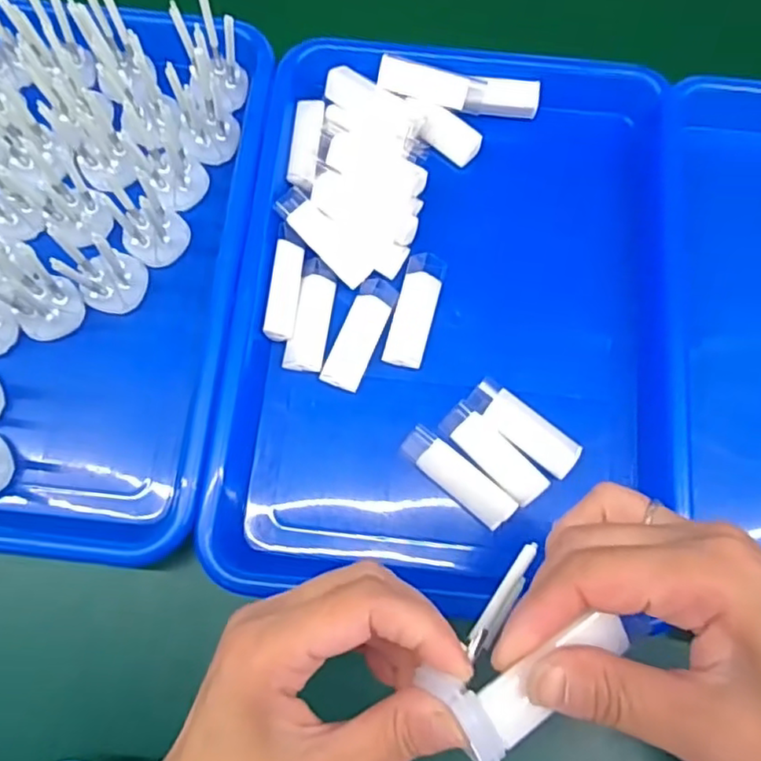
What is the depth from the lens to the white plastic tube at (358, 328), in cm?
36.2
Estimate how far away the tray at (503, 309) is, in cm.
36.1
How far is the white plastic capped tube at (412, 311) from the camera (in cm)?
36.4
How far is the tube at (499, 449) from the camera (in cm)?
34.0
